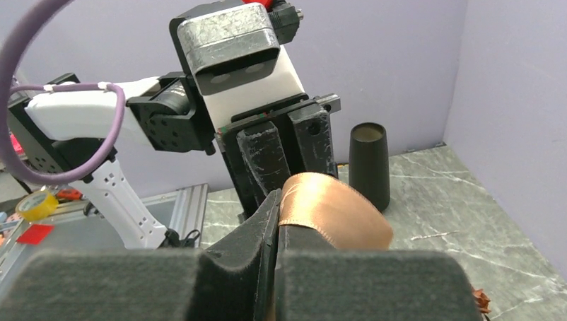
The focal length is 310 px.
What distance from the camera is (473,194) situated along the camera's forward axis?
714 mm

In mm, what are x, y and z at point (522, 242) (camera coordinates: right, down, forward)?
(486, 166, 601)

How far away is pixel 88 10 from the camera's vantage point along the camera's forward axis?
1.990 feet

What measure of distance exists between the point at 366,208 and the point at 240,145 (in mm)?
85

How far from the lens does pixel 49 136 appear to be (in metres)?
0.390

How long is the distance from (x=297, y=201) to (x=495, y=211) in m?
0.735

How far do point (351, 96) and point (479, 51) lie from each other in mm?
298

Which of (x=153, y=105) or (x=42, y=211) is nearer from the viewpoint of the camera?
(x=153, y=105)

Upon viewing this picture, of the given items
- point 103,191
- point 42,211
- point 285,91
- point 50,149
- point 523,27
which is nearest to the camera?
point 285,91

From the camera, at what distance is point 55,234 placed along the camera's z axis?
0.872 m

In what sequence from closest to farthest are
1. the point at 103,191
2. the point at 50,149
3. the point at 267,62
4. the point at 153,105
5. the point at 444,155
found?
the point at 267,62
the point at 153,105
the point at 50,149
the point at 103,191
the point at 444,155

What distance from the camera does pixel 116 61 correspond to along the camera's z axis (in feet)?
2.200

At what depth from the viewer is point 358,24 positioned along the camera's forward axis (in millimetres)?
670

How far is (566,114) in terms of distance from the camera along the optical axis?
18.79 inches

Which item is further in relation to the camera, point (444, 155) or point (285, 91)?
point (444, 155)

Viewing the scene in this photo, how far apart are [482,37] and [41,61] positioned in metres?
0.942

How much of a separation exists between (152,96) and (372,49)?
55.9 centimetres

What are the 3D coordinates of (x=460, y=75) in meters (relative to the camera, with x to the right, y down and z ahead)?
(0.445, -0.214, 0.749)

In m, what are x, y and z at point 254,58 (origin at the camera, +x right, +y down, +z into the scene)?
(-0.015, -0.051, 0.154)

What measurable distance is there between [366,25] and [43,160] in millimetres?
640

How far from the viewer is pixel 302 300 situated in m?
0.030

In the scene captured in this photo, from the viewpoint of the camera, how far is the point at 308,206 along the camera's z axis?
0.107 m

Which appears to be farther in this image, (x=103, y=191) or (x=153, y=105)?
(x=103, y=191)
